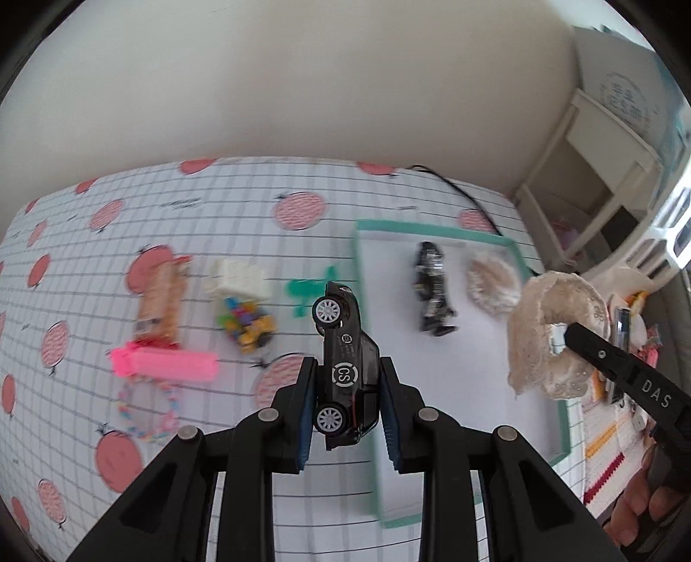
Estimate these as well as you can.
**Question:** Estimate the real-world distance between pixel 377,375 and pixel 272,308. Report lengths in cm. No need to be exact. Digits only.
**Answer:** 17

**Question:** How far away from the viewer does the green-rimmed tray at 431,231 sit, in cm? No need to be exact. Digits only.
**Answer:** 30

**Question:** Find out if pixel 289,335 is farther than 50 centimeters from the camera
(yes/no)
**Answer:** No

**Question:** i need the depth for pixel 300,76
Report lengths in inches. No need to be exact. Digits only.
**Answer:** 12

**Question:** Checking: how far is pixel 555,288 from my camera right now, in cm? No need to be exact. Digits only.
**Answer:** 14

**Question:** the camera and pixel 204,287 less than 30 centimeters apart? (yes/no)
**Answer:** Yes

